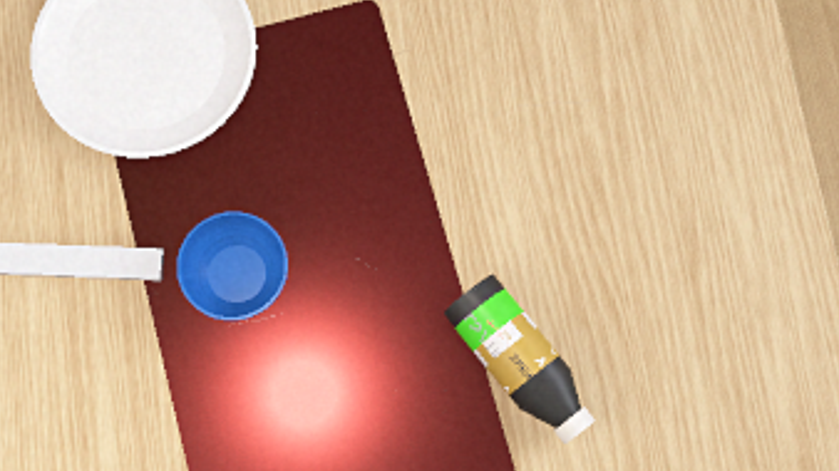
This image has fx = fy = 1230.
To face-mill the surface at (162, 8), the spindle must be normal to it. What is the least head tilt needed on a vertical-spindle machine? About 0°.
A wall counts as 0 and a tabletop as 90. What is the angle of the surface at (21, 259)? About 89°.
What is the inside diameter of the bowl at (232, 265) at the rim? About 8.2 centimetres.
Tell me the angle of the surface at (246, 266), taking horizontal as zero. About 1°.
